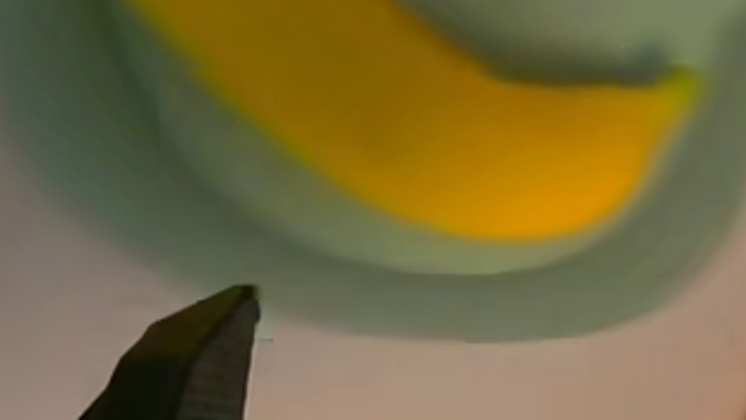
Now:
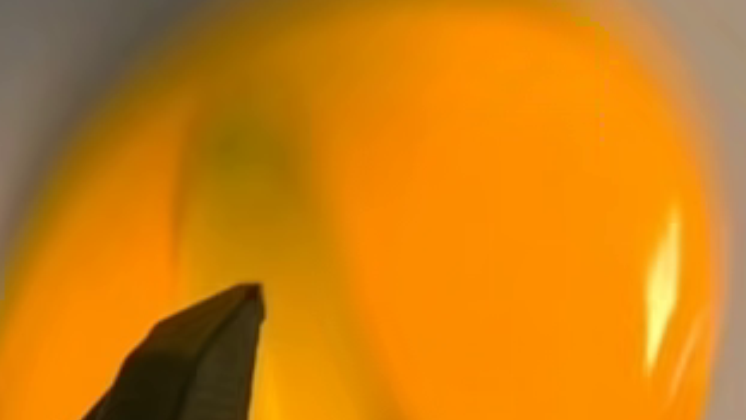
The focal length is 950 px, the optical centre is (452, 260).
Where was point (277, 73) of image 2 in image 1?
out of view
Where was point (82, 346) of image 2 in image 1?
out of view
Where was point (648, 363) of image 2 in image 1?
out of view
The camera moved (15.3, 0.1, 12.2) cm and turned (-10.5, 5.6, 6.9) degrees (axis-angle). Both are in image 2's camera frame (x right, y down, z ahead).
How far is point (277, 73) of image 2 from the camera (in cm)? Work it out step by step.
Same point in image 1: out of view, so can't triangulate
Estimated depth ≈ 19.5 cm
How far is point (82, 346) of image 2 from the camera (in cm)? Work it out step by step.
Same point in image 1: out of view, so can't triangulate
Estimated depth ≈ 18.6 cm
